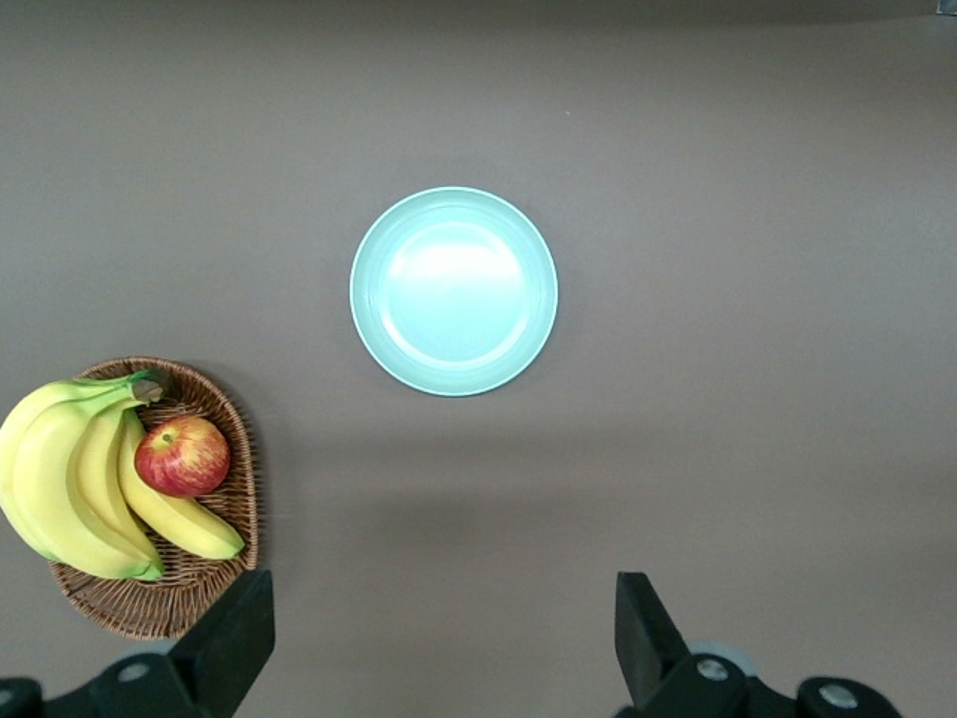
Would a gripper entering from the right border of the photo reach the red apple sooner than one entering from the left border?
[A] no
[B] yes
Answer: A
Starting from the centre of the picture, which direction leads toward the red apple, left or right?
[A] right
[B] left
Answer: B
